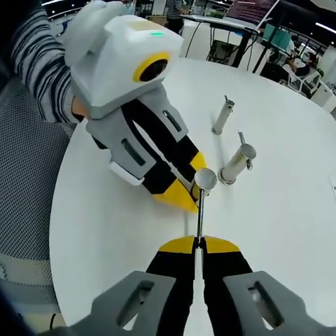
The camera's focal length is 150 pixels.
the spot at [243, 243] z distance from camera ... 0.148 m
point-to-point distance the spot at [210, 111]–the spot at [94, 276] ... 0.318 m
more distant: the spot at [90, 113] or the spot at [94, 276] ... the spot at [94, 276]
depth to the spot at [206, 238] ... 0.105 m
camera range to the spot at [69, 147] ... 0.207 m
